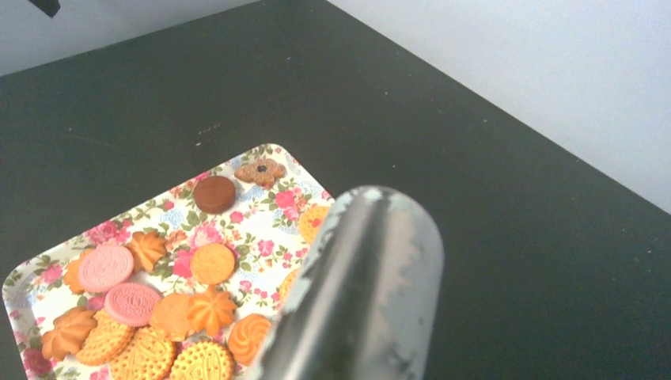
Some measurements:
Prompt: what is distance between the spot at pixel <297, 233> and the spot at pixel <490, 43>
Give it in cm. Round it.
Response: Roughly 42 cm.

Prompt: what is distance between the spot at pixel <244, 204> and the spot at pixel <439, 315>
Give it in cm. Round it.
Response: Roughly 23 cm.

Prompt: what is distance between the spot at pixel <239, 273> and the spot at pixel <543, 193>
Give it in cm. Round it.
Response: Roughly 38 cm.

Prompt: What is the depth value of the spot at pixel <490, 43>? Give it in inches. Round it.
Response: The depth is 21 in.

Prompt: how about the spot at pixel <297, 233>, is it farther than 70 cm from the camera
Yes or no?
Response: no

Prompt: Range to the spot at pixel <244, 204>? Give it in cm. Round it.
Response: 38 cm, roughly.

